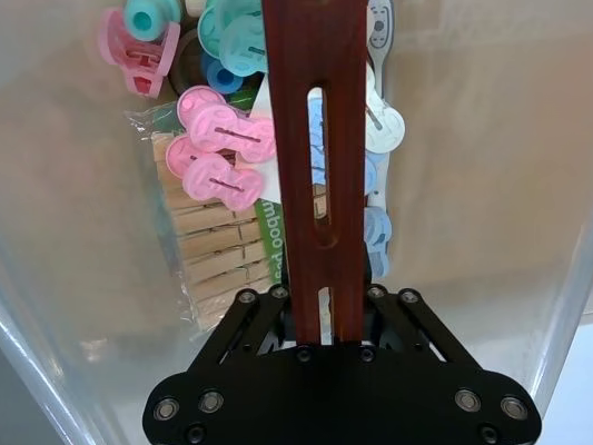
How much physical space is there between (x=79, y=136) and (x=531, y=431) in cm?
25.5

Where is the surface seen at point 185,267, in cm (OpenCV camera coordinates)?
(-6.6, 2.6, 25.9)

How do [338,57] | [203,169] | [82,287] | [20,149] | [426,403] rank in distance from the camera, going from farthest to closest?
[82,287]
[20,149]
[203,169]
[426,403]
[338,57]

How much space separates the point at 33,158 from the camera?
0.255 metres

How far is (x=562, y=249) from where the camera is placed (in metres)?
0.362

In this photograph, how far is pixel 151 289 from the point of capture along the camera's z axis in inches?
12.38

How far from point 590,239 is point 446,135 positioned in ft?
0.578

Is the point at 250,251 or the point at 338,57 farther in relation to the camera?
the point at 250,251

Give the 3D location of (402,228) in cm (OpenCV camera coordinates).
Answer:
(7.9, 0.4, 32.7)

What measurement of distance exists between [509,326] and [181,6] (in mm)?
378

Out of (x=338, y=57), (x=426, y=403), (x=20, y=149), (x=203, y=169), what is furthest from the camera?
(x=20, y=149)

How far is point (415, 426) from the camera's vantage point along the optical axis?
0.342 feet

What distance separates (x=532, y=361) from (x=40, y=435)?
48.25 inches

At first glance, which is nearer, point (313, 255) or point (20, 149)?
point (313, 255)

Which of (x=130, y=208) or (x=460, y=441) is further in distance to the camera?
(x=130, y=208)

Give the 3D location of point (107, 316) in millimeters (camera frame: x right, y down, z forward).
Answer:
(-139, 69, 321)

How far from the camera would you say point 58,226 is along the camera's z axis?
281mm

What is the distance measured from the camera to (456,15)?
0.807ft

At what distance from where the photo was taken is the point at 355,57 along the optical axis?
0.090 m

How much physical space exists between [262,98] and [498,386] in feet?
0.530

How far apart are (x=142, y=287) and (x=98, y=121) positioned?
0.403 feet

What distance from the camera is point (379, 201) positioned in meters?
0.290

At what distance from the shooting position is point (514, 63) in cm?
26.7
